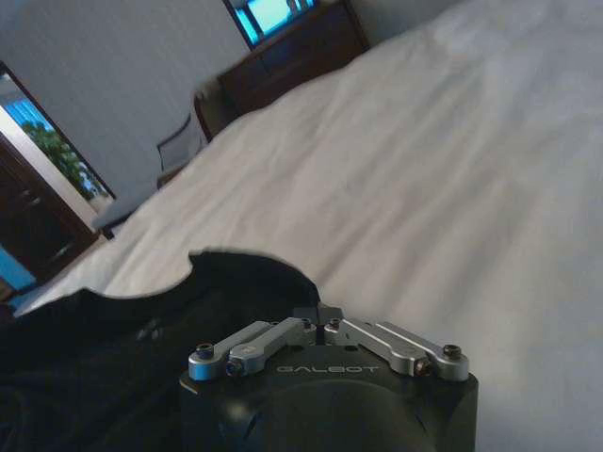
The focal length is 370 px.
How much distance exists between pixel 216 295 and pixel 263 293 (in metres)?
0.059

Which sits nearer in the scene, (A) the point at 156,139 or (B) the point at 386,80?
(B) the point at 386,80

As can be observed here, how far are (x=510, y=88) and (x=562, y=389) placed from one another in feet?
1.231

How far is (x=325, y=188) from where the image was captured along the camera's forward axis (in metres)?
0.455

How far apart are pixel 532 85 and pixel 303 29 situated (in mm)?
2508

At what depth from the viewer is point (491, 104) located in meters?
0.424

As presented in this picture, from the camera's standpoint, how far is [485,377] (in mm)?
186

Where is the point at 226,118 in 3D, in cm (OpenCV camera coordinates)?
(-57.6, -90.0, 301.1)

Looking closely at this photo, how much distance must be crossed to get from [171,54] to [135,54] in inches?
13.48

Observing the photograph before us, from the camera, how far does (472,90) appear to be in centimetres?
48.1

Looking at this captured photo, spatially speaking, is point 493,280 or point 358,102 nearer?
point 493,280

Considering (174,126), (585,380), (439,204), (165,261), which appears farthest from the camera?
(174,126)

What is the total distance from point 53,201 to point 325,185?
4686mm

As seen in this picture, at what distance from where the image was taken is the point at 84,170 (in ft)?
13.491

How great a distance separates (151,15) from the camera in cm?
310.9

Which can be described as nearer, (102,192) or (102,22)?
(102,22)

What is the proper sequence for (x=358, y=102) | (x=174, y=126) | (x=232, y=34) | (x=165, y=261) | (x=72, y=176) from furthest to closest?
(x=72, y=176), (x=174, y=126), (x=232, y=34), (x=358, y=102), (x=165, y=261)

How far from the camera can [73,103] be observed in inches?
143.30

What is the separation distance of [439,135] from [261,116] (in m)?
0.977

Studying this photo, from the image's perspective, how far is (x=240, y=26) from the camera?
2999 millimetres

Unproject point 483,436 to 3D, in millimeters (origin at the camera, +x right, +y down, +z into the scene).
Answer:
(85, 95, 167)

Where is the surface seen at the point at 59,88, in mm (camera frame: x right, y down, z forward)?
(-2319, -1373, 3580)

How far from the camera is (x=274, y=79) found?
2.785m
